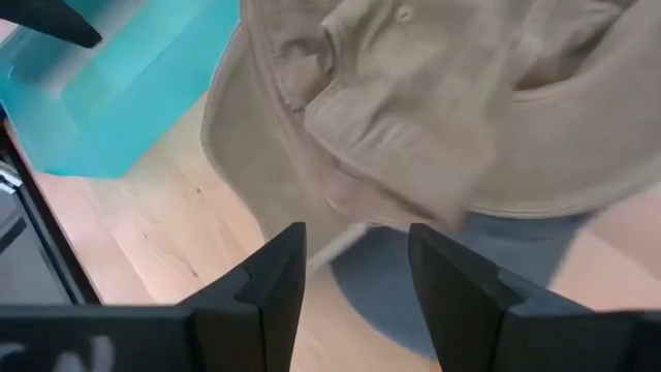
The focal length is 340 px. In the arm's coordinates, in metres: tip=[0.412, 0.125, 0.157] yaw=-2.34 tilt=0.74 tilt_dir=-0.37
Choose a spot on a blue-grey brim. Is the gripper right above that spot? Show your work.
Blue-grey brim: at (386, 281)
Where the gripper would land: (401, 260)
Offset right in the picture ≈ -0.009 m
Offset up in the picture ≈ -0.010 m
Picture right, in the arm's axes = (cos(yaw), sin(yaw)) = (cos(-2.34), sin(-2.34)) = (-0.696, -0.718)
Picture up, in the arm's axes = (-sin(yaw), cos(yaw)) = (0.718, -0.696)
Move = offset right × picture right + offset up × picture up = -0.009 × (-0.696, -0.718) + (-0.010) × (0.718, -0.696) = (-0.001, 0.013) m
Goal = tip + move = (0.412, 0.125) + (-0.001, 0.013) = (0.411, 0.138) m
Distance to move = √((-0.001)² + 0.013²) = 0.013 m
Lined up (within 0.02 m)? 0.013 < 0.02, so yes
